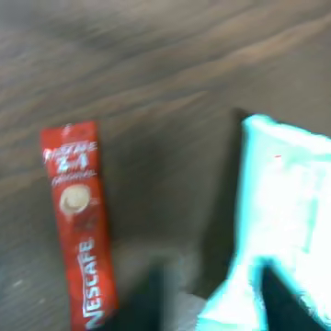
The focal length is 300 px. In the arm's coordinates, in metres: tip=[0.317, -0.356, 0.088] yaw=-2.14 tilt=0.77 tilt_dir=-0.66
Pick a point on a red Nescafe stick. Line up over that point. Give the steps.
Red Nescafe stick: at (79, 225)
Going straight down, the gripper lands at: (195, 266)
Gap right in the image: about -0.069 m
Gap up in the image: about 0.022 m
Image right, in the arm's axes = (cos(yaw), sin(yaw)) = (cos(-2.14), sin(-2.14)) = (-0.539, -0.842)
Image up, in the arm's axes = (-sin(yaw), cos(yaw)) = (0.842, -0.539)
Move = gap right * image right + gap up * image up = -0.069 * (-0.539, -0.842) + 0.022 * (0.842, -0.539) = (0.056, 0.046) m
New position = tip + move = (0.317, -0.356) + (0.056, 0.046) = (0.373, -0.310) m
Length of the move = sqrt(0.056^2 + 0.046^2) = 0.072 m
Lined up before the move (within 0.02 m)? 0.072 >= 0.02, so no
